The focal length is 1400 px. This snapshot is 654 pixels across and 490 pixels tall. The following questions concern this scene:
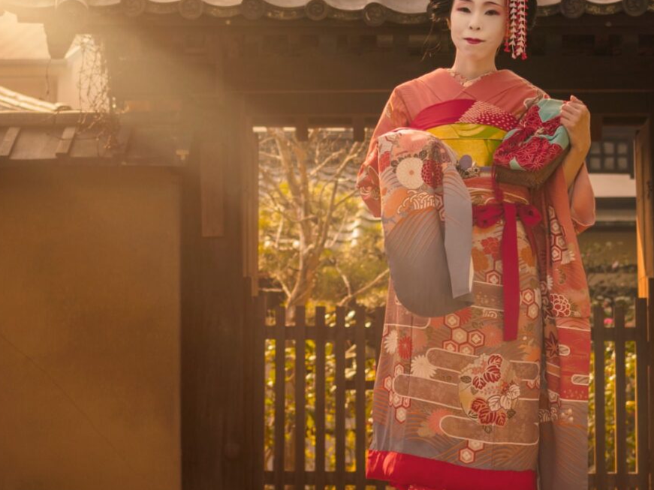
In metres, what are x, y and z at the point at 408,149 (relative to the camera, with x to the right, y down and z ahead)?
(0.27, -0.32, 4.68)

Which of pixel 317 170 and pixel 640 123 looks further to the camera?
pixel 317 170

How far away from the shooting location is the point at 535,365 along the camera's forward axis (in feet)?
15.3

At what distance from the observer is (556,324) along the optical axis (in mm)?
4716

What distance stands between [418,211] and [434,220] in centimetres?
7

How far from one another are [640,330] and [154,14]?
10.0 feet

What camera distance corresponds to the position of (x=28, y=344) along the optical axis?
7850mm

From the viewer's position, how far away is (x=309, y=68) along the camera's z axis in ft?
24.9

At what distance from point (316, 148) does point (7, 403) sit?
8667 mm

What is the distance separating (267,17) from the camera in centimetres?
685

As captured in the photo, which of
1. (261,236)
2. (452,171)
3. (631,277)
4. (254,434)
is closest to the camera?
(452,171)

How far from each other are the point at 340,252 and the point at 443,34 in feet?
33.7

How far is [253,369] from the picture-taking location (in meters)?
7.64

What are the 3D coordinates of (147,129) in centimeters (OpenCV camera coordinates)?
(-95, -61, 752)

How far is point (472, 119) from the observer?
479 centimetres

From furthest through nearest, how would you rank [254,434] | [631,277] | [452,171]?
1. [631,277]
2. [254,434]
3. [452,171]

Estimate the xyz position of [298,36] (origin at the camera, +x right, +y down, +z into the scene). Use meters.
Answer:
(-0.14, -1.06, 7.10)

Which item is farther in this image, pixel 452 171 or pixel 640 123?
pixel 640 123

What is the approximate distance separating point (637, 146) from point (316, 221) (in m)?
7.49

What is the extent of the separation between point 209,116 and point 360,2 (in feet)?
4.04

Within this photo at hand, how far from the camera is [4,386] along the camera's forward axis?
25.7 ft

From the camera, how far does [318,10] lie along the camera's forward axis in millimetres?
6770
